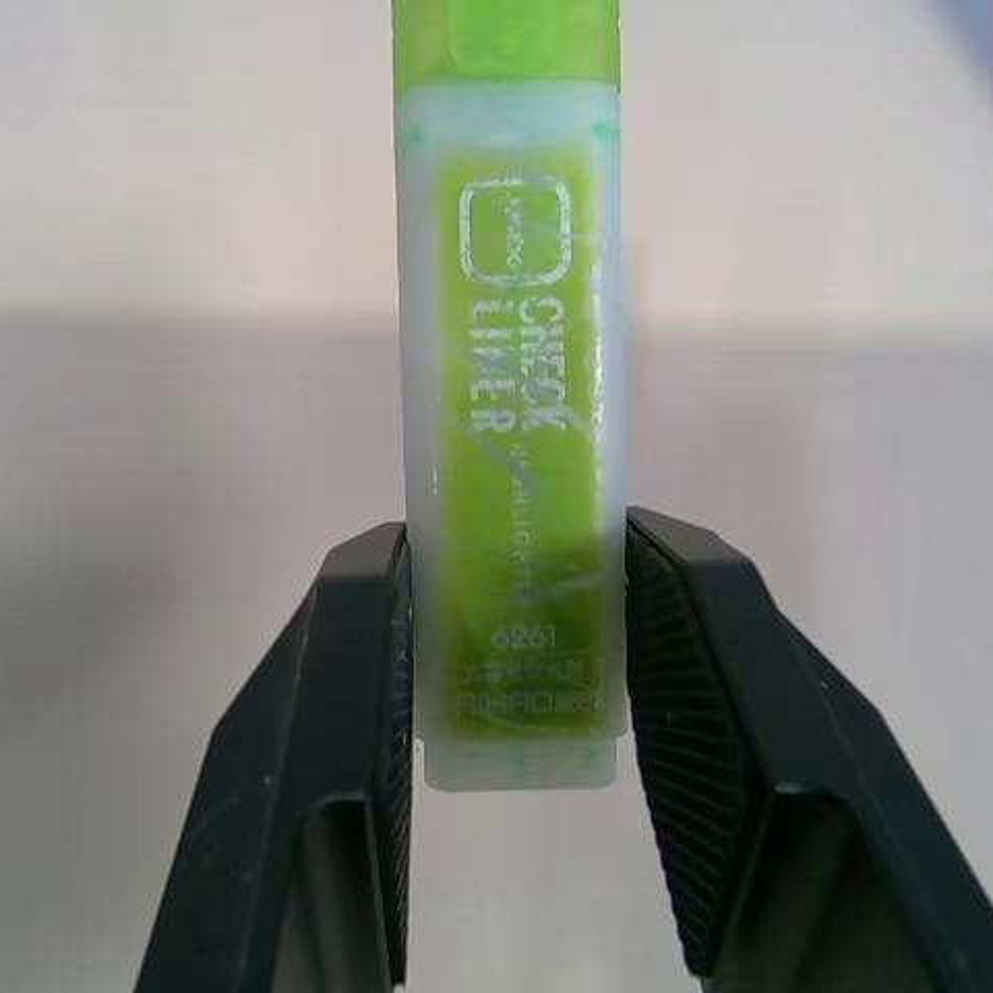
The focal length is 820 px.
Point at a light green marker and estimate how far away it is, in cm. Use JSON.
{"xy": [512, 456], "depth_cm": 8.3}
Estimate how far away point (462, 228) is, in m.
0.082
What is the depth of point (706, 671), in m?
0.065
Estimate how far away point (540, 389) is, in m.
0.083
